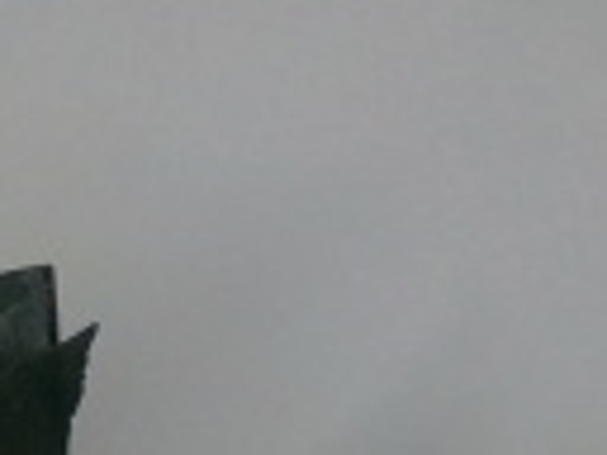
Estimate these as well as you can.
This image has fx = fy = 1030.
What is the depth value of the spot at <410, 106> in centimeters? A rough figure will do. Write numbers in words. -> Twenty-six centimetres.
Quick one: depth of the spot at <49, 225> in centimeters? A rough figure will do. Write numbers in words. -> Twenty-two centimetres.
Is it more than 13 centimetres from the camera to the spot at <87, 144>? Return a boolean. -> True
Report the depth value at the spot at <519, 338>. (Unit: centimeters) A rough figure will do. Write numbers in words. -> Twenty-two centimetres.
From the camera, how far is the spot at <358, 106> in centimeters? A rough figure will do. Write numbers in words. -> Twenty-six centimetres.
